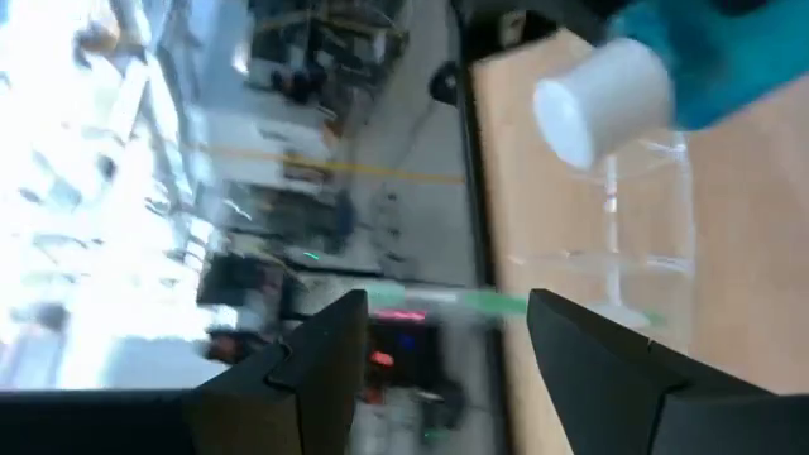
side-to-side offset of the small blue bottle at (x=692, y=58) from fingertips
0.051 metres to the right

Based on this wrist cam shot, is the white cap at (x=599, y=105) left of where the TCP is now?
no

